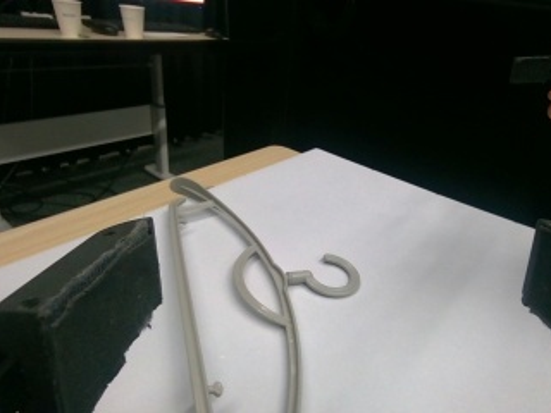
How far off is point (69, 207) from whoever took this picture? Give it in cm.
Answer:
175.1 cm.
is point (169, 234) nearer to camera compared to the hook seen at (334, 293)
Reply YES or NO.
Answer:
NO.
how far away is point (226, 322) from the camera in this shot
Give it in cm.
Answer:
34.3 cm.
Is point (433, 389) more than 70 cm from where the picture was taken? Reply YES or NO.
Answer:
NO.
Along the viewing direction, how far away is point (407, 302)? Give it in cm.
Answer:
38.1 cm.
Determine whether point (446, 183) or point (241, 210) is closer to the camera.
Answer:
Point (241, 210).
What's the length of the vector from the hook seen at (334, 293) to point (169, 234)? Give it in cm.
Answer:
20.6 cm.
